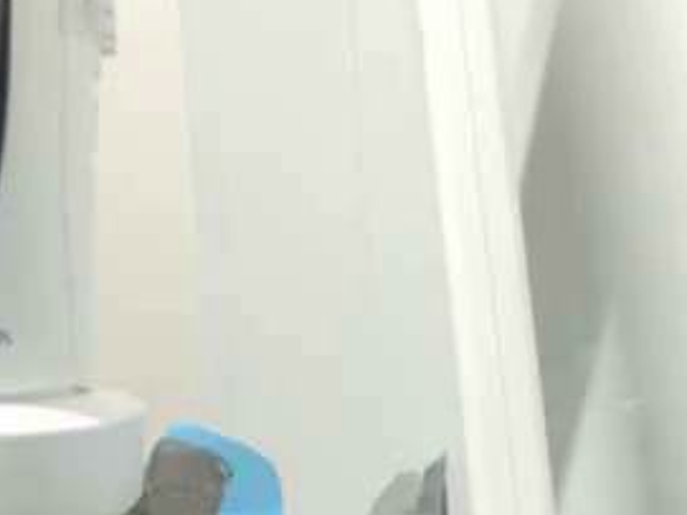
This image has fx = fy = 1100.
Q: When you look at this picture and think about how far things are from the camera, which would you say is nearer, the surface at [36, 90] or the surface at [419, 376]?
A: The surface at [36, 90].
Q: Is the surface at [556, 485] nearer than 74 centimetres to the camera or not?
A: Yes.
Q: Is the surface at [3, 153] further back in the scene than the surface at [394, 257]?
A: No.
